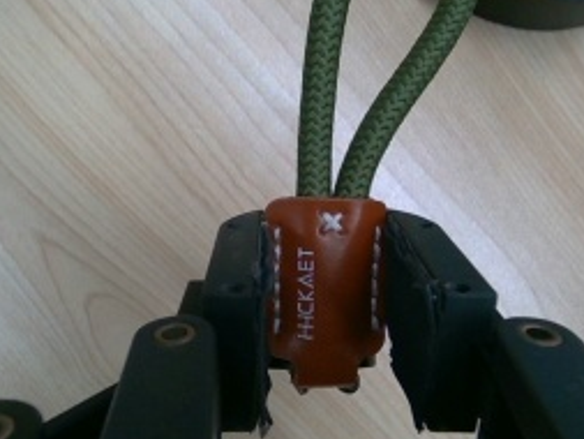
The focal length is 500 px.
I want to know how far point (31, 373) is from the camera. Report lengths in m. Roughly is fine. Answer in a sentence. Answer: Point (31, 373) is at a depth of 0.19 meters.
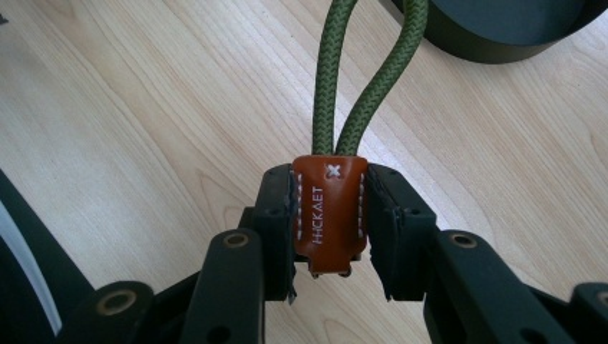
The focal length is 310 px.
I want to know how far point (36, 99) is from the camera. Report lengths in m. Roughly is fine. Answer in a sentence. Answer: Point (36, 99) is at a depth of 0.21 meters.
